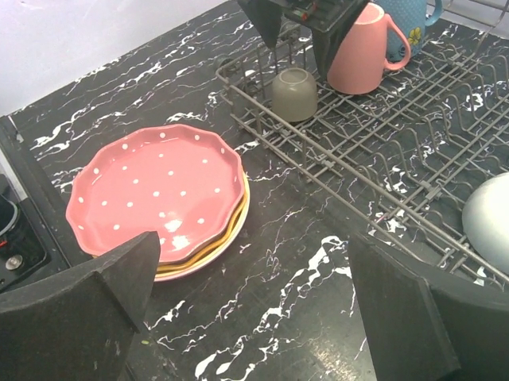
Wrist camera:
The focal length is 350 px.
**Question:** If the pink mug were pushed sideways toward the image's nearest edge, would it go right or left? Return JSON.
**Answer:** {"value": "right"}

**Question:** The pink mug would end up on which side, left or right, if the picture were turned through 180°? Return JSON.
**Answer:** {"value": "left"}

